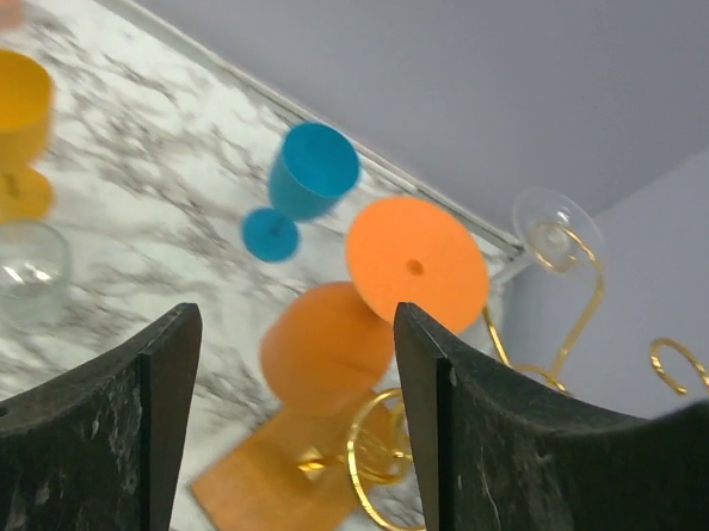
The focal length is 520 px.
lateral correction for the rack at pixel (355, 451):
right
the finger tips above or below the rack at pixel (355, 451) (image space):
above
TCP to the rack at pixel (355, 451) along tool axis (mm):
100
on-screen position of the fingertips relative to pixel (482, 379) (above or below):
above
